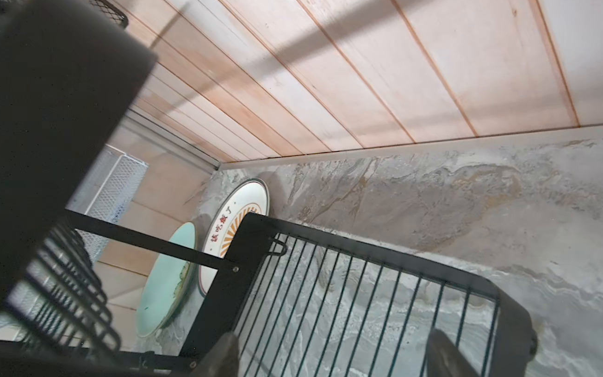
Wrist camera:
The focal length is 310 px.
Prompt: What is the true 3D distance from the spot at x=528, y=119 to the spot at x=502, y=114? Report lengths in cm. Just the number.
Response: 1.9

Prompt: Check whether the distance from the camera to the spot at x=528, y=119 is below 10 centimeters. Yes or no?
Response: No

Prompt: Depth reading at the spot at x=41, y=355? Report lengths in cm. Just the number.
Response: 4.4

Prompt: If I'm looking through this camera, how far away is the spot at x=502, y=114? Report lengths in cm. Just the number.
Response: 24.3

Prompt: What's the range from the camera to the spot at x=439, y=324? Report lengths in cm. Just the number.
Response: 22.1

